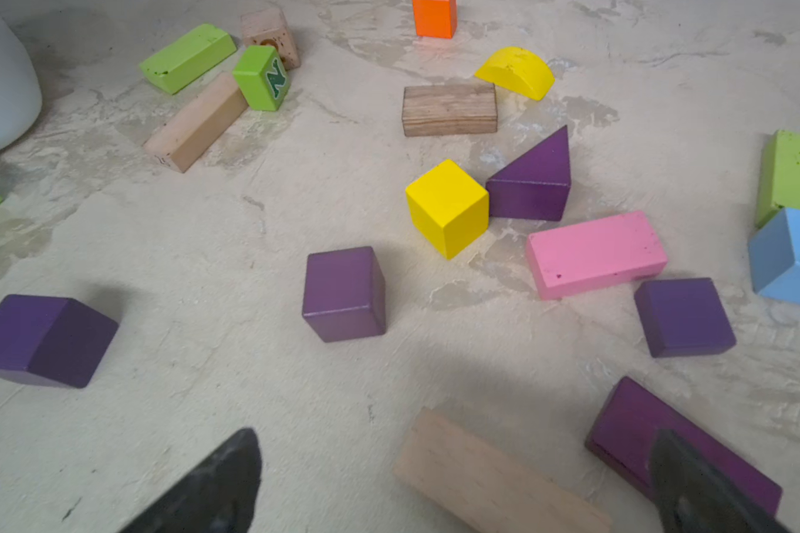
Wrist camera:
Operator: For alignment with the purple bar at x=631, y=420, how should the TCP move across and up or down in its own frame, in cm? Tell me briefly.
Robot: Move 6.6 centimeters right and 3.9 centimeters down.
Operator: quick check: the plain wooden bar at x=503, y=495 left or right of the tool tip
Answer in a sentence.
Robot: For alignment with the plain wooden bar at x=503, y=495, the direction of travel is right.
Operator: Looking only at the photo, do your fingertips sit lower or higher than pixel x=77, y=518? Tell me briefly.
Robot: The fingertips are higher in the photo.
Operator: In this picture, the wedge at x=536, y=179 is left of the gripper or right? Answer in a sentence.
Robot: To reach the wedge at x=536, y=179, the hand has to go right.
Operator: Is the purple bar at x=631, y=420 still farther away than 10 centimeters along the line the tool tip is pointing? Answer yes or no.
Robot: No.
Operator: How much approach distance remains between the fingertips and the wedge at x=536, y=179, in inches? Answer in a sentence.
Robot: Moving straight along its axis, the tool tip reaches the level of the wedge at x=536, y=179 after 4.9 inches.
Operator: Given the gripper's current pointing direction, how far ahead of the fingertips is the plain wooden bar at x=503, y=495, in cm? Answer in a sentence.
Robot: The plain wooden bar at x=503, y=495 lies ahead of the gripper tips, along the gripper axis, by 2.4 centimeters.
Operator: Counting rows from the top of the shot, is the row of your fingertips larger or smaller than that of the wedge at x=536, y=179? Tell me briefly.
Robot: The row number is larger for the fingertips.
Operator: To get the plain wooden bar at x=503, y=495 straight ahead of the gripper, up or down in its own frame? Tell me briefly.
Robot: Go down.
